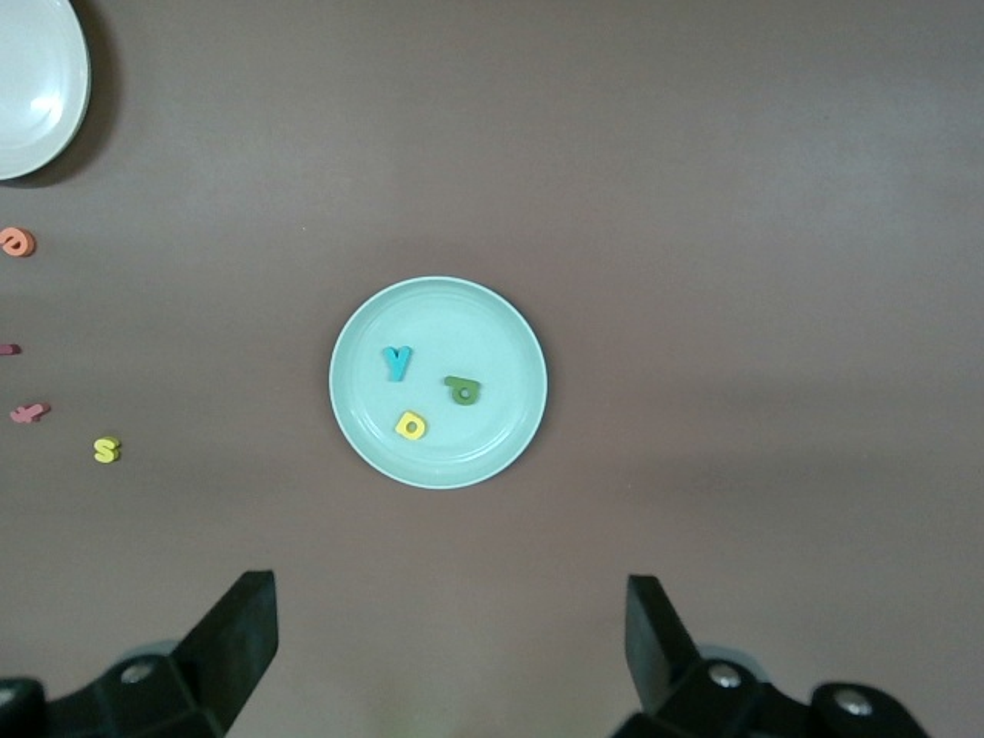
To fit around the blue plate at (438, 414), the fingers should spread 0.198 m.
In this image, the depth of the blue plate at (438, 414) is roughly 0.569 m.
